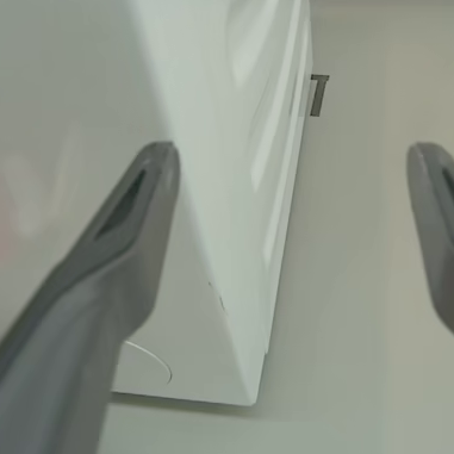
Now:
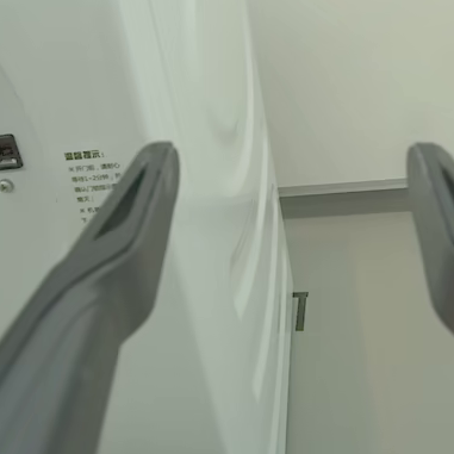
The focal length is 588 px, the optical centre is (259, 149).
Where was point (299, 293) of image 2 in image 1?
[319, 76]
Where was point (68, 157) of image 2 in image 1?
out of view
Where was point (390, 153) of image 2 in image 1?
out of view
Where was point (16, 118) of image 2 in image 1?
out of view
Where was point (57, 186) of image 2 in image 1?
out of view
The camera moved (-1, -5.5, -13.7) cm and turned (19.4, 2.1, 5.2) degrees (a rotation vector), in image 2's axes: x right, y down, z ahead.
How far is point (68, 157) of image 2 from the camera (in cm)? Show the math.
In image 1: out of view, so can't triangulate
Estimated depth ≈ 31.9 cm
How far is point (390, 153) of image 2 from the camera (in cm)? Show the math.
In image 1: out of view, so can't triangulate
Estimated depth ≈ 101.6 cm
